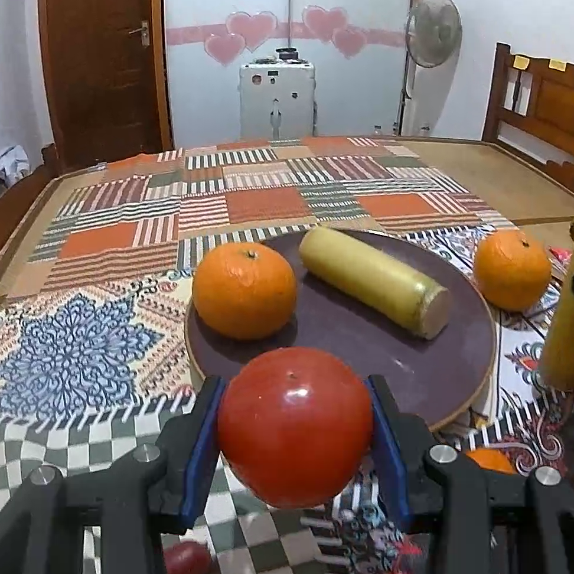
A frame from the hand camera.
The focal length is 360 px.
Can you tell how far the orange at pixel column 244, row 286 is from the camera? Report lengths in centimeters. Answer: 19.7cm.
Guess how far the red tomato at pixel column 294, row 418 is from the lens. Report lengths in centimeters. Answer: 8.6cm.
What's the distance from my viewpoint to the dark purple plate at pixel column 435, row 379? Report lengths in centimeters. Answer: 19.1cm.
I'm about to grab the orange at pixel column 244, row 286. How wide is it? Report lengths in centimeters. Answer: 6.1cm.
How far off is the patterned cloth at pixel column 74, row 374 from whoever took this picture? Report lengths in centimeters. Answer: 20.9cm.
